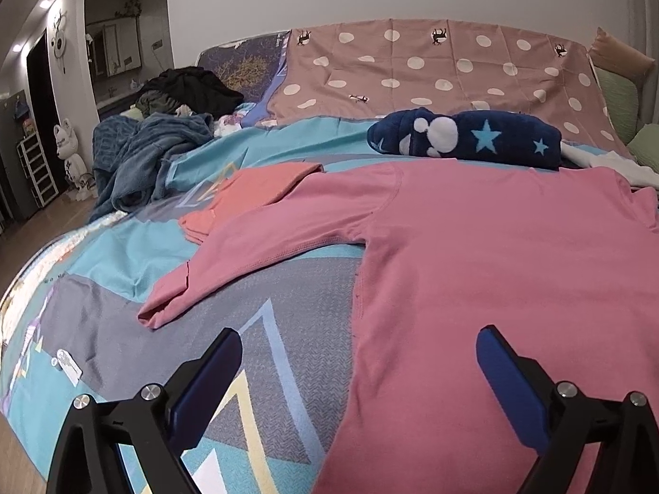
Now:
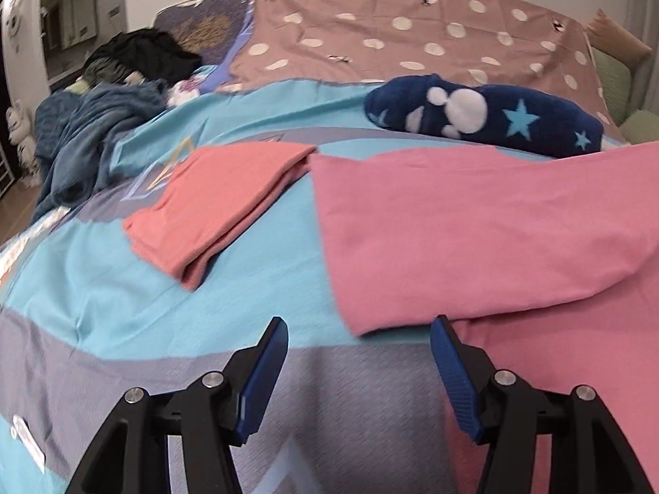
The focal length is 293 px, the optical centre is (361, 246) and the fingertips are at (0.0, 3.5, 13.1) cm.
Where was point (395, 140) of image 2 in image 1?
[378, 159]
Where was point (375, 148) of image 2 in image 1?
[363, 165]
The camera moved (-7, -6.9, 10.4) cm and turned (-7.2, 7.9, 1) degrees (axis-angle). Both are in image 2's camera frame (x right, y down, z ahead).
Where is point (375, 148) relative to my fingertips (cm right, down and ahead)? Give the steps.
In image 1: (363, 165)
Lens distortion: small
With the camera's turn undone = (363, 165) rotated by (7.2, -7.9, -1) degrees = (320, 123)
Disparity in x = 320 - 375 = -55 px
Pixels from centre = 320 - 361 = -41 px
Depth = (focal length × move right - pixels from centre × move ahead) / disparity = (293 × (-7) - (-41) × 10.4) / (-55) = (-2051 - (-426.4)) / (-55) = -1624.6 / (-55) = 29.5 cm
Right of the camera ≈ 1.4 cm
Down from the camera ≈ -10.3 cm
From the fingertips = (right, down, depth) - fingertips = (1.4, -10.3, 29.5) - (0.0, 3.5, 13.1) = (1.4, -13.8, 16.4) cm
If I closed now, would that point be between the fingertips? no
